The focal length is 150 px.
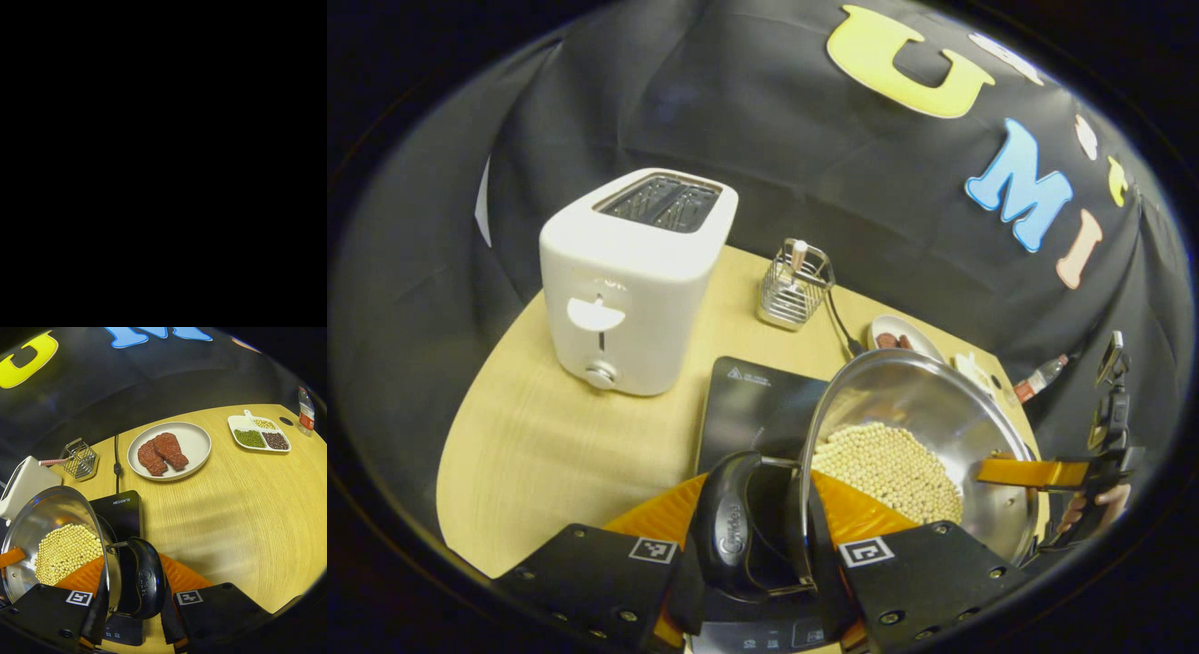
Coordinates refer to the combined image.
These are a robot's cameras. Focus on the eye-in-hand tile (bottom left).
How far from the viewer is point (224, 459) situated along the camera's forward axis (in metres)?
0.304

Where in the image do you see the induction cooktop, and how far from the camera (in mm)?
[125, 517], 225 mm

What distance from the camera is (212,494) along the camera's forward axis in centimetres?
26.8

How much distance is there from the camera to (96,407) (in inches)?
14.93

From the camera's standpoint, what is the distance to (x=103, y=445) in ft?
1.578

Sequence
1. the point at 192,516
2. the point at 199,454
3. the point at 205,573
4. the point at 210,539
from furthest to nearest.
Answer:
the point at 199,454
the point at 192,516
the point at 210,539
the point at 205,573

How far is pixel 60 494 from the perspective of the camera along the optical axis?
160 millimetres

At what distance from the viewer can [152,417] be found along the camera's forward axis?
45.9cm

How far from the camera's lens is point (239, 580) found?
0.165 metres

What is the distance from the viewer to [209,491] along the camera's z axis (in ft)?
0.896

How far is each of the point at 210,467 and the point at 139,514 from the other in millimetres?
189

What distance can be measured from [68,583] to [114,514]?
6.69 inches

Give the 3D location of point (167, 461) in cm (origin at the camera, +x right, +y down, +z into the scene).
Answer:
(1.1, -7.3, 32.1)

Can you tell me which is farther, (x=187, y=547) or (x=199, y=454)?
(x=199, y=454)

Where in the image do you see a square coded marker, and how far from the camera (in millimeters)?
(79, 597), 50 millimeters

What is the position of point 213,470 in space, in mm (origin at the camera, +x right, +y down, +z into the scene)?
(109, -49, 296)

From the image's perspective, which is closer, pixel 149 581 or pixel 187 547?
pixel 149 581

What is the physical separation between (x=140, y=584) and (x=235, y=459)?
319 mm

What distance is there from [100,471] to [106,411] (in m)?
0.245
